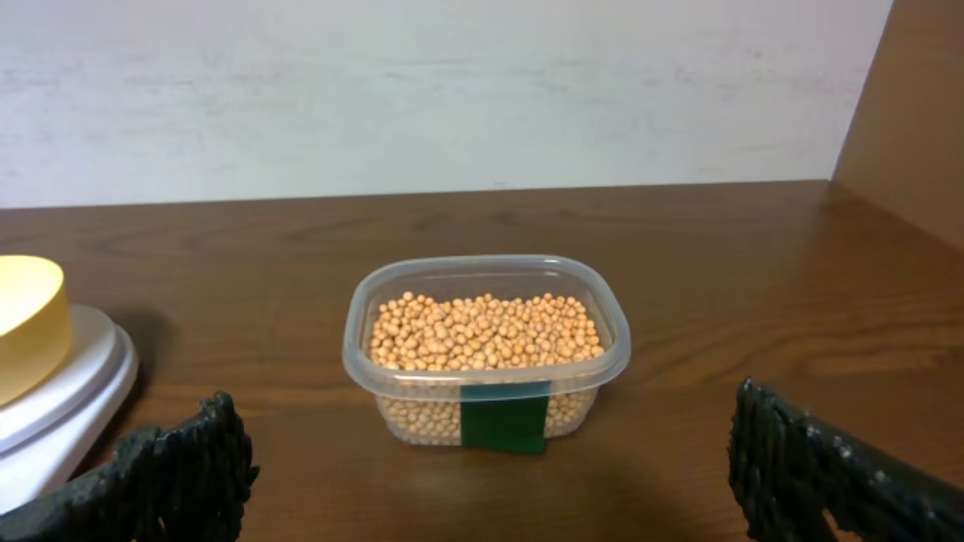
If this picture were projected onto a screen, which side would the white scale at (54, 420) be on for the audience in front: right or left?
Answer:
left
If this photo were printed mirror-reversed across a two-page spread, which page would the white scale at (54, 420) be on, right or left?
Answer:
right
